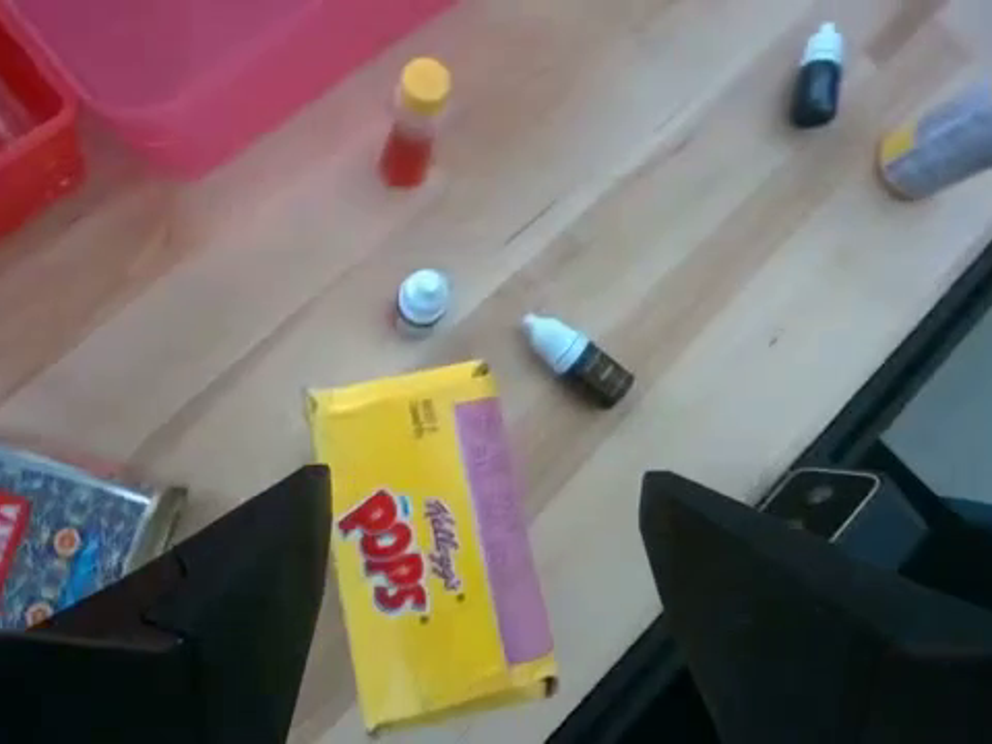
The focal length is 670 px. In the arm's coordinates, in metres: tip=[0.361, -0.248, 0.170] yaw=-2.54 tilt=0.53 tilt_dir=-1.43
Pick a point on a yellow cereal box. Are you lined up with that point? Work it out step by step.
Yellow cereal box: pixel (447, 621)
Spot straight below the gripper: (445, 488)
Offset right in the picture ≈ 0.000 m
Offset up in the picture ≈ -0.026 m
Picture right, in the arm's axes = (cos(yaw), sin(yaw)) = (cos(-2.54), sin(-2.54)) = (-0.824, -0.566)
Picture up, in the arm's axes = (-sin(yaw), cos(yaw)) = (0.566, -0.824)
Move = offset right · picture right + offset up · picture up = 0.000 · (-0.824, -0.566) + (-0.026) · (0.566, -0.824) = (-0.015, 0.021) m
New position = tip + move = (0.361, -0.248) + (-0.015, 0.021) = (0.346, -0.227) m
Length of the move = √((-0.015)² + 0.021²) = 0.026 m
Lined up (within 0.02 m)? 0.026 ≥ 0.02, so no
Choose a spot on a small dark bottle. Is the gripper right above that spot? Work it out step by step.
Small dark bottle: pixel (815, 104)
Spot straight below the gripper: (445, 488)
Offset right in the picture ≈ 0.197 m
Offset up in the picture ≈ 0.160 m
Picture right, in the arm's axes = (cos(yaw), sin(yaw)) = (cos(-2.54), sin(-2.54)) = (-0.824, -0.566)
Picture up, in the arm's axes = (-sin(yaw), cos(yaw)) = (0.566, -0.824)
Move = offset right · picture right + offset up · picture up = 0.197 · (-0.824, -0.566) + 0.160 · (0.566, -0.824) = (-0.072, -0.243) m
New position = tip + move = (0.361, -0.248) + (-0.072, -0.243) = (0.289, -0.491) m
Length of the move = √((-0.072)² + (-0.243)²) = 0.253 m
Lined up (within 0.02 m)? 0.253 ≥ 0.02, so no
